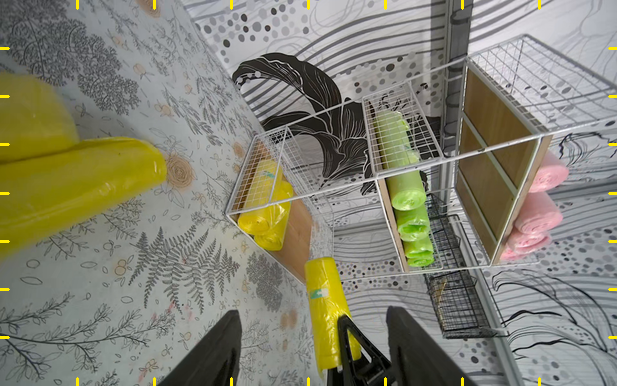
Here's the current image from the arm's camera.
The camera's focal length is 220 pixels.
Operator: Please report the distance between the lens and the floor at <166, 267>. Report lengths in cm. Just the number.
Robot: 24.9
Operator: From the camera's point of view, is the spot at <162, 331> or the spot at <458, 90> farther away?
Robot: spot at <458, 90>
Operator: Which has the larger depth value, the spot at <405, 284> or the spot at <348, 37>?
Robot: spot at <405, 284>
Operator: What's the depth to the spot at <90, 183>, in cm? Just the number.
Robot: 16.5
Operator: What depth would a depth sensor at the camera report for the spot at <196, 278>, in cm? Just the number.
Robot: 28.0
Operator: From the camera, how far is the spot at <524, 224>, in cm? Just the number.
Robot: 30.8
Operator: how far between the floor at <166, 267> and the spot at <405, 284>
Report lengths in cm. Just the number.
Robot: 71.4
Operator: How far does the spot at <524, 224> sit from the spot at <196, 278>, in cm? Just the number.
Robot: 45.7
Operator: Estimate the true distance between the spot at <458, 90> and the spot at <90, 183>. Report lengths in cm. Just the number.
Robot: 53.9
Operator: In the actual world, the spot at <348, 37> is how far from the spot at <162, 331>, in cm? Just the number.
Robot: 51.0
